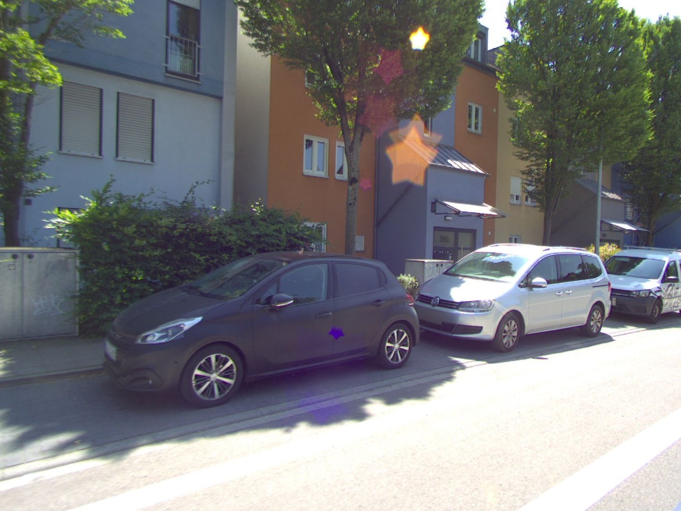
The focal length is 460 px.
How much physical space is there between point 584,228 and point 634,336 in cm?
1368

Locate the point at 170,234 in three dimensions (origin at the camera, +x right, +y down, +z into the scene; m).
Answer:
(-2.69, -0.32, 7.25)

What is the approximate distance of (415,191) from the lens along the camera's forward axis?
14718mm

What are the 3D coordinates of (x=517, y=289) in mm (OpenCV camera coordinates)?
(2879, 533, 7368)

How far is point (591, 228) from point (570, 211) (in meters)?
1.26

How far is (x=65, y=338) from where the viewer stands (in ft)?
22.0

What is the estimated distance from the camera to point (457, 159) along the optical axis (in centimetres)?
1562

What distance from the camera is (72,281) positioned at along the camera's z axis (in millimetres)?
6808

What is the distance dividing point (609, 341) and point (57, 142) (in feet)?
39.6

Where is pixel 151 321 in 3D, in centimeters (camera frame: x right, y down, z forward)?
(-186, 62, 453)

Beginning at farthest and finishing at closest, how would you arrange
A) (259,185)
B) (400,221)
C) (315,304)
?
(400,221)
(259,185)
(315,304)

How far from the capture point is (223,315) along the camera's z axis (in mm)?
4546

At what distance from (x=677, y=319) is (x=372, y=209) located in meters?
9.42

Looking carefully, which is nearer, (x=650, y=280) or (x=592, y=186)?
(x=650, y=280)

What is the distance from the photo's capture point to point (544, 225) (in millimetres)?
22650

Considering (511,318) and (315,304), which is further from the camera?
(511,318)

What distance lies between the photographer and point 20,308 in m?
6.45

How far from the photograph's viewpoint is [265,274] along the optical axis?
17.0ft

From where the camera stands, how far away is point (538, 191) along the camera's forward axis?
18.2 m

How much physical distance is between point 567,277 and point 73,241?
8.38m

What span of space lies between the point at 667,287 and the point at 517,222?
10.2 meters

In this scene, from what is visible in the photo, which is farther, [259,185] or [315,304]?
[259,185]

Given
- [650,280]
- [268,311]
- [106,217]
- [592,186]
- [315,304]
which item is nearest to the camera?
[268,311]
